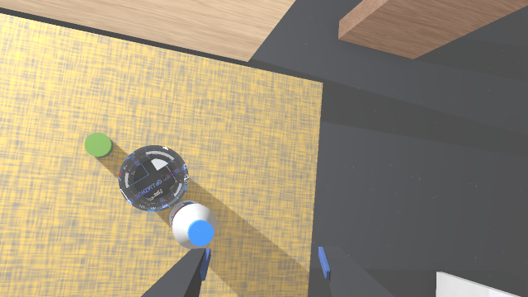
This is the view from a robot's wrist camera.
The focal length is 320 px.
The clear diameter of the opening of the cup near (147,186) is 3.4 inches.
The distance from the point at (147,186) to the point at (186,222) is 6.6 inches.
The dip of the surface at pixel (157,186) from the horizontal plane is 0°.
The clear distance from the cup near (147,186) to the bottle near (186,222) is 0.4 inches.
